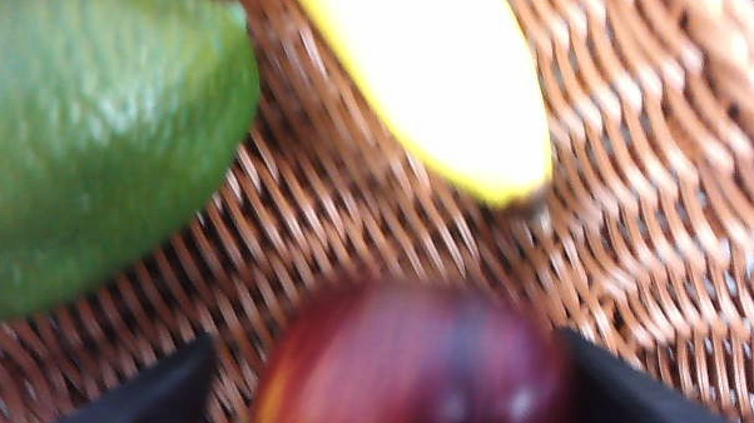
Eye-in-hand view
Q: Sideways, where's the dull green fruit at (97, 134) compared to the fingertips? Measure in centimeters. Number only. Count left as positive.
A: 5.0
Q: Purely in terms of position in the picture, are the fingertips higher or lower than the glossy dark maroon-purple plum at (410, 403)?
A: higher
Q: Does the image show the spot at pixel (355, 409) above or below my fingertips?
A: below
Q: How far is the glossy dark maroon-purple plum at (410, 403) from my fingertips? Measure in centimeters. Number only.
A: 3.4
